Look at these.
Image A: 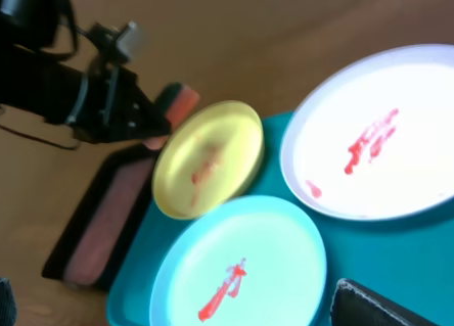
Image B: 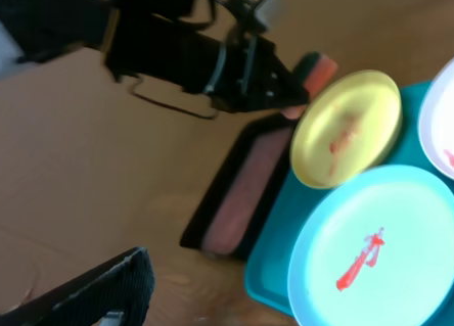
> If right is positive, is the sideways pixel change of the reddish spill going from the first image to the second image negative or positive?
Positive
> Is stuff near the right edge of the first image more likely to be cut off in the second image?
Yes
